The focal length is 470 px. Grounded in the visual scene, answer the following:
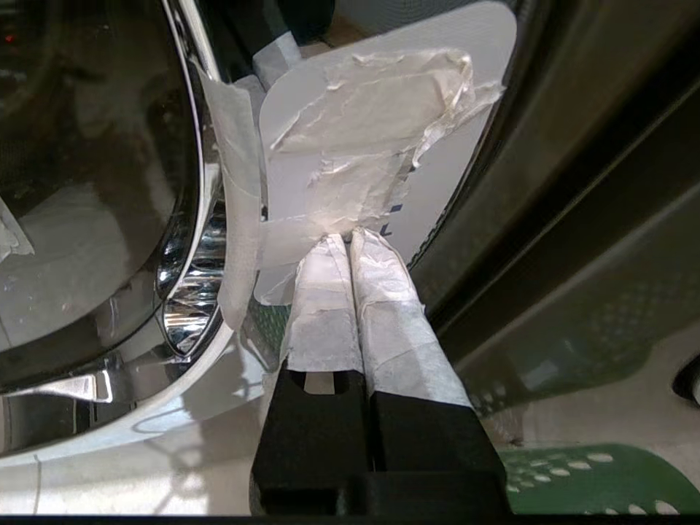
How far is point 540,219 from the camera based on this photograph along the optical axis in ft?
0.766

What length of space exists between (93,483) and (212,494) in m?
0.152

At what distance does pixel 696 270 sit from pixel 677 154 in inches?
2.79

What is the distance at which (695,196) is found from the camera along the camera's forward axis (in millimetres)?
186

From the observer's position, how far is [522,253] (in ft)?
0.843

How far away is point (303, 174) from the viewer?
0.131 metres

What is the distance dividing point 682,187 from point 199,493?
612 mm

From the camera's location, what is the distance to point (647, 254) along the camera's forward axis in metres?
0.219

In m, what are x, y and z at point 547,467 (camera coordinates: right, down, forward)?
(0.190, 0.198, 0.470)

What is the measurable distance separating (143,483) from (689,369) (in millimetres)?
591

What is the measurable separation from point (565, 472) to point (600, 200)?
361 mm

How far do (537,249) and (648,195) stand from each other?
0.061m

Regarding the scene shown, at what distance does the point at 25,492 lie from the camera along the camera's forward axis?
54.1cm

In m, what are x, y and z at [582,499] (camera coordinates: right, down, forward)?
(0.228, 0.234, 0.480)

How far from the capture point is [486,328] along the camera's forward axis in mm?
305

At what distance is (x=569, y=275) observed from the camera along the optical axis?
0.242 meters

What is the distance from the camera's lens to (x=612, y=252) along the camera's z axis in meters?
0.220

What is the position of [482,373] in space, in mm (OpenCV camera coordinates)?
(96, 82, 354)
